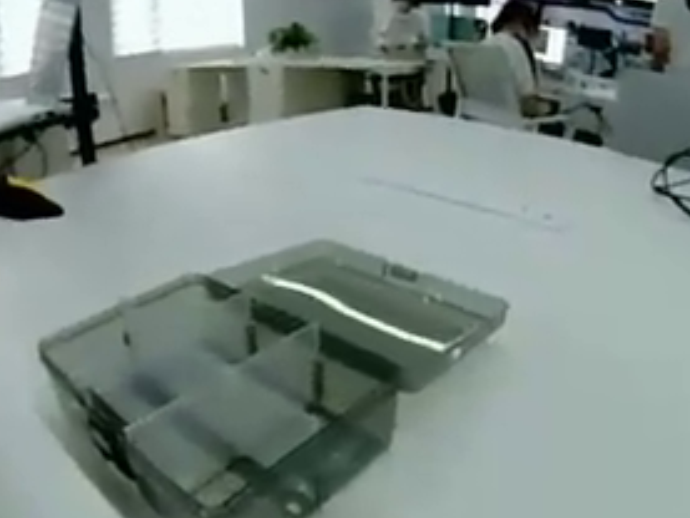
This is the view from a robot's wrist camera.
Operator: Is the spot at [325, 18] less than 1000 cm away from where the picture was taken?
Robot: Yes.
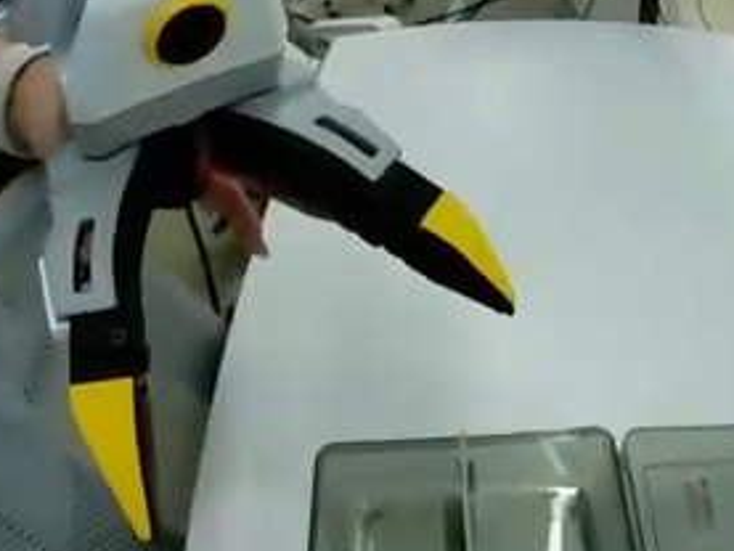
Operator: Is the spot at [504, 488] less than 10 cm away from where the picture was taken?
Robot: No.
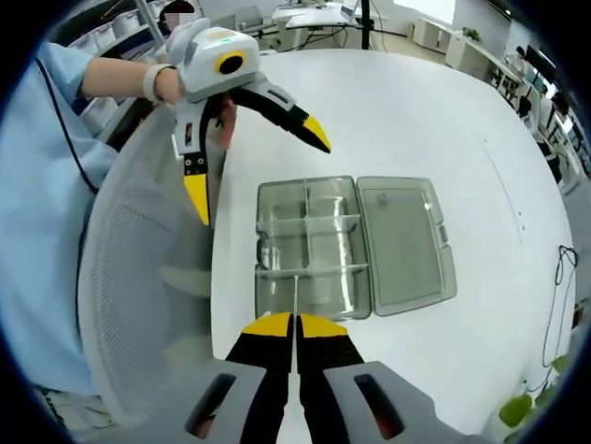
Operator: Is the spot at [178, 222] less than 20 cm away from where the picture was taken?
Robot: No.
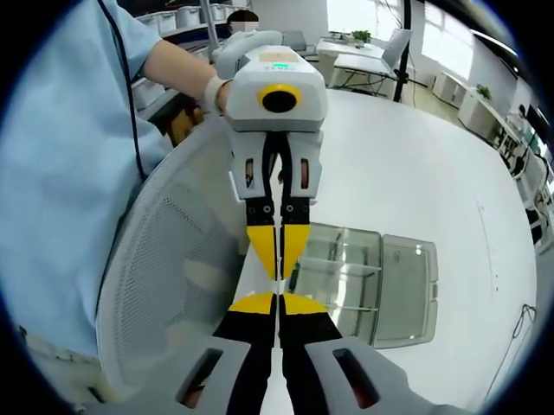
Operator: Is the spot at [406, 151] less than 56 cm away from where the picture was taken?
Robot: Yes.
